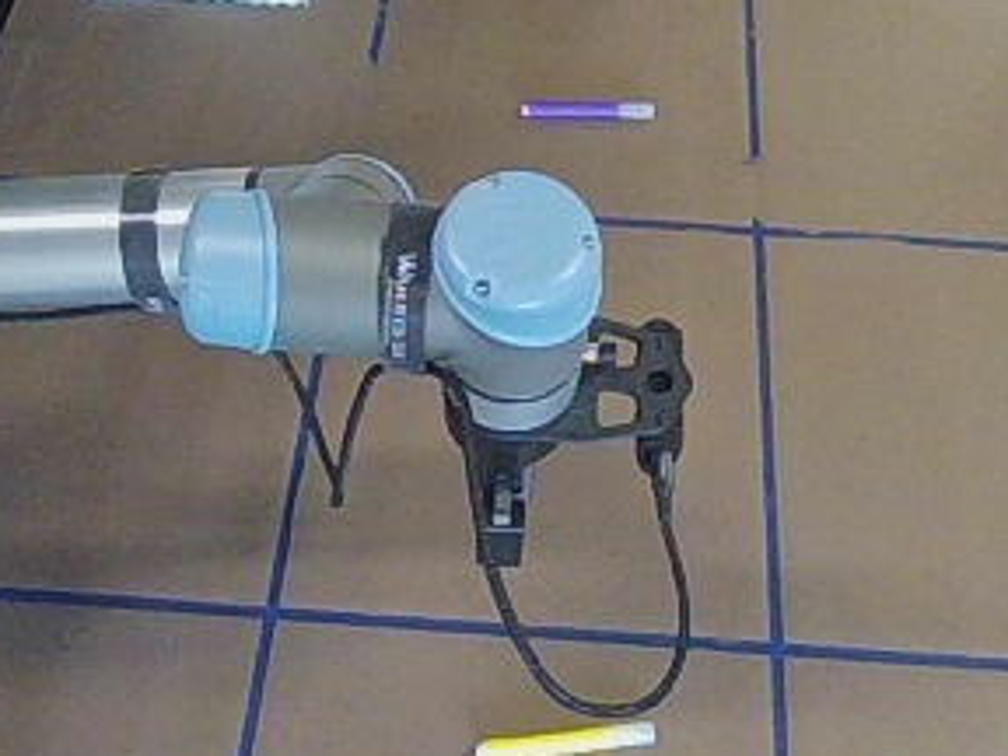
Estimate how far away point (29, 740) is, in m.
0.967
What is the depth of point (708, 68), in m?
1.355
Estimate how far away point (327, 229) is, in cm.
59.0
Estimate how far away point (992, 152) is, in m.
1.296
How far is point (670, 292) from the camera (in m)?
1.197
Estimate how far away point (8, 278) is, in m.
0.720
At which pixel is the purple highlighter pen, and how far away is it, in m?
(530, 110), 1.320 m
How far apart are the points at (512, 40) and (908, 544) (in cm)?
65.5
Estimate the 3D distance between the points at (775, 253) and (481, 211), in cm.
69.8
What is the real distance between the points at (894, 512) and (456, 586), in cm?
36.6
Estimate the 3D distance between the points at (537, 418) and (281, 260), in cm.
17.1
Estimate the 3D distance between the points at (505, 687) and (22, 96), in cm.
78.7
